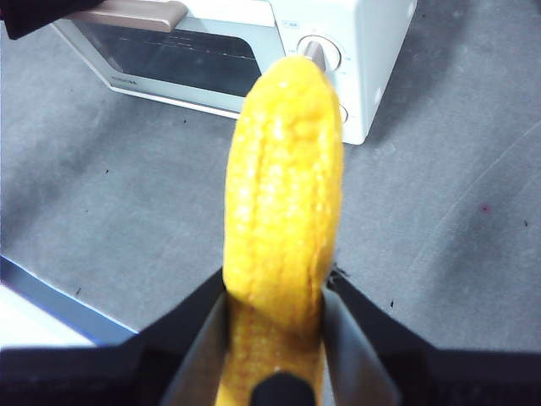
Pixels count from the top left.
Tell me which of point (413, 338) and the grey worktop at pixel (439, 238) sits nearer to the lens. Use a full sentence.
Point (413, 338) and the grey worktop at pixel (439, 238) differ in depth, and the closer of them is point (413, 338).

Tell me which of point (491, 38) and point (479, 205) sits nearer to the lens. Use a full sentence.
Point (491, 38) and point (479, 205) differ in depth, and the closer of them is point (479, 205).

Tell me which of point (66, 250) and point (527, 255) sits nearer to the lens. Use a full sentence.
Point (66, 250) and point (527, 255) differ in depth, and the closer of them is point (527, 255).

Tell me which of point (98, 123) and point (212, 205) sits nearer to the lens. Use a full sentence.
Point (98, 123) and point (212, 205) differ in depth, and the closer of them is point (212, 205).

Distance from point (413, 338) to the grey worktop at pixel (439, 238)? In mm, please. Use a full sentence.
In the real scene, the grey worktop at pixel (439, 238) and point (413, 338) are separated by 321 mm, point to point.

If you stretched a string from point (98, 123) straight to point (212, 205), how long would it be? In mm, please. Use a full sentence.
Going straight from point (98, 123) to point (212, 205) covers 242 mm.

